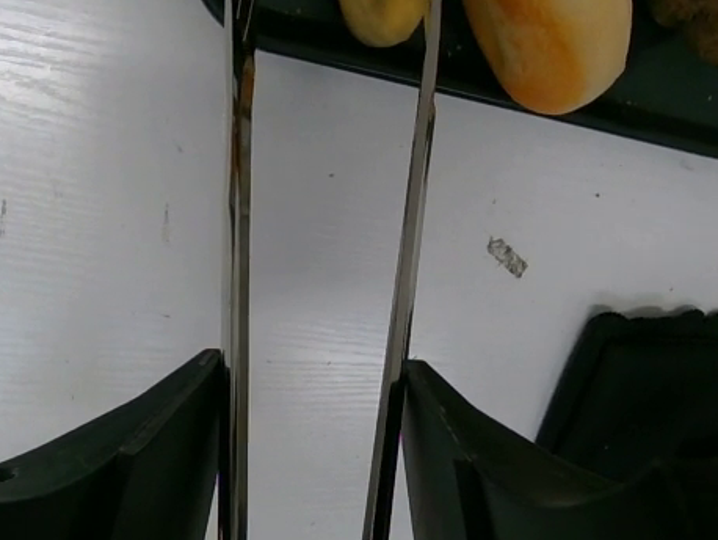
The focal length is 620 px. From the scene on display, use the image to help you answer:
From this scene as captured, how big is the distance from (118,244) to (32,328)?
2.12 inches

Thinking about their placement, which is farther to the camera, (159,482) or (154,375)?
(154,375)

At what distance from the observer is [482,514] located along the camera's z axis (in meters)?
0.066

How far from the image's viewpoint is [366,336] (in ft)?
1.045

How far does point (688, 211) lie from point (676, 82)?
77 mm

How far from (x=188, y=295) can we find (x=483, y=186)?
15.2cm

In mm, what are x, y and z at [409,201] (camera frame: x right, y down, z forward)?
(24, -32, 296)

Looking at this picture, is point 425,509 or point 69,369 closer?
point 425,509

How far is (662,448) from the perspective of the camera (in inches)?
16.39

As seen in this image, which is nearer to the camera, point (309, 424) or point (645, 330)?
point (309, 424)

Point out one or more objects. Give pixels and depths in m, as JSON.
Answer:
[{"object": "counter", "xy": [22, 149], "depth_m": 0.237}, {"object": "roll", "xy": [541, 10], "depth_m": 0.210}]

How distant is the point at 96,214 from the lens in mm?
254

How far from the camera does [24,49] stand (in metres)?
0.226

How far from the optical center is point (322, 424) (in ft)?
1.079

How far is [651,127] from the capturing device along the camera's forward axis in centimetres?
31.0

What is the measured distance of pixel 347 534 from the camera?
36.4 cm

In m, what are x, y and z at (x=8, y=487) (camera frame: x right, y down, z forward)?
(-0.038, 0.023, 0.064)

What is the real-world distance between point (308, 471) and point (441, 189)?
16.9 centimetres
